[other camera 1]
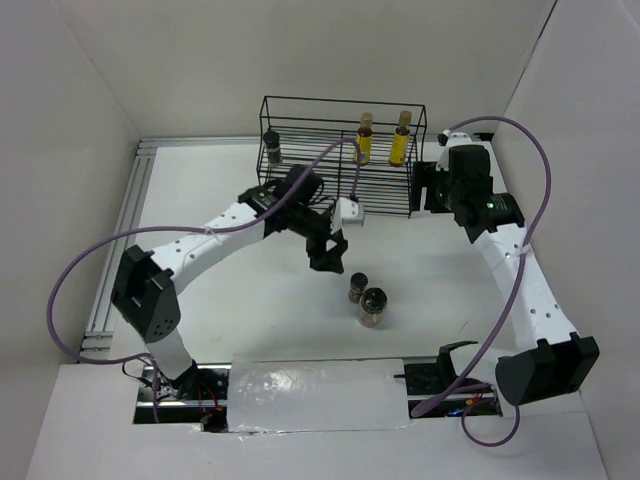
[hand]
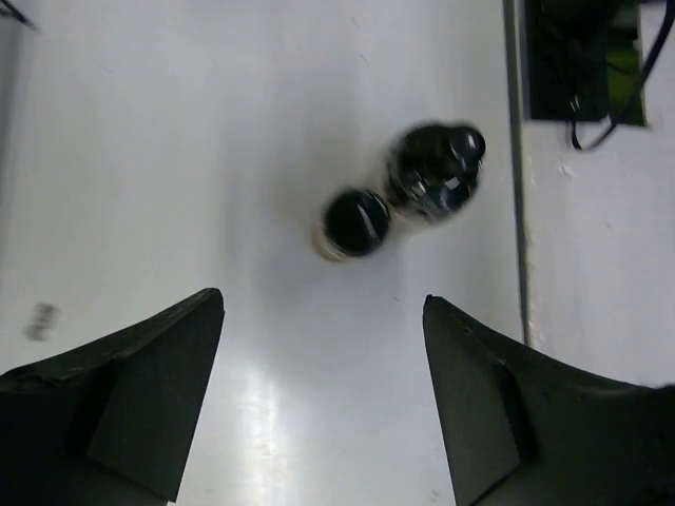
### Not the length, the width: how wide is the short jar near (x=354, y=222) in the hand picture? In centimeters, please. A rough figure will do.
4 cm

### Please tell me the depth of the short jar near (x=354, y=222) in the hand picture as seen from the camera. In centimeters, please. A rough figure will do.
23 cm

